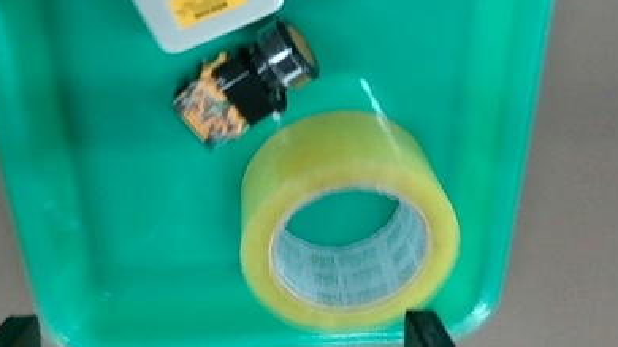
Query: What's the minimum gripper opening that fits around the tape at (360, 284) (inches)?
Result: around 4.1 inches
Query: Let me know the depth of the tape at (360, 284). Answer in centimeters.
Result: around 34.0 centimeters
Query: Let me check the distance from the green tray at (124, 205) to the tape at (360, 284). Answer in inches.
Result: around 5.5 inches
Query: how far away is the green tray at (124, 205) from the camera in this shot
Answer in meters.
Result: around 0.348 meters
